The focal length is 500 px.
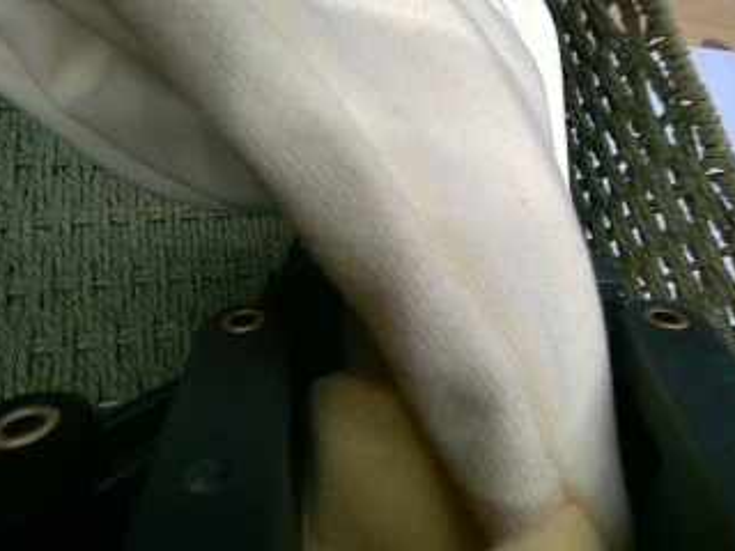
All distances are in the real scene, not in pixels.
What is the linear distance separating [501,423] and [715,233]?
134 millimetres

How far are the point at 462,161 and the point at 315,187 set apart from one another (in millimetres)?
21

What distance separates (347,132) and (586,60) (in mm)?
179

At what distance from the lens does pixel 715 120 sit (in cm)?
14.9

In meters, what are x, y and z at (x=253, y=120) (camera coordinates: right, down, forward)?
(-0.014, -0.019, 0.062)

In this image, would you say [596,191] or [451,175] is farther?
[596,191]

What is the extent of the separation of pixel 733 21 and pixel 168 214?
0.54 metres

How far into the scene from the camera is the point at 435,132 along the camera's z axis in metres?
0.07

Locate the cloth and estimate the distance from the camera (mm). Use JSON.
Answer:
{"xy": [409, 173], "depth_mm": 63}

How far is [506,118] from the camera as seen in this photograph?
2.83 inches

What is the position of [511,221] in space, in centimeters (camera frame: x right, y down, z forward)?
(2.0, -0.7, 6.7)

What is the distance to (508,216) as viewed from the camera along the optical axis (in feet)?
0.22

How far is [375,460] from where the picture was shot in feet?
0.22

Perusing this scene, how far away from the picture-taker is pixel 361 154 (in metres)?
0.06

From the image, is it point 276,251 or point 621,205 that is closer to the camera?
point 621,205

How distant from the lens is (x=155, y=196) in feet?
0.69

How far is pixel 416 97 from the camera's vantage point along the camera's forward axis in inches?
2.67
